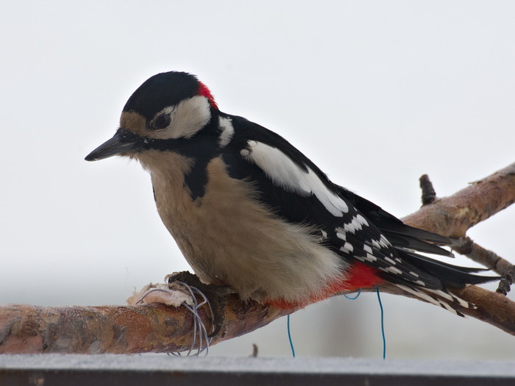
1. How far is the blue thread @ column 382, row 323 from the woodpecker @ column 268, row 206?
Approximately 8.5 cm
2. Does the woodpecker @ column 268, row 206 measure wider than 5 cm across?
Yes
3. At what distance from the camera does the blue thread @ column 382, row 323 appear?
Approximately 45.9 cm
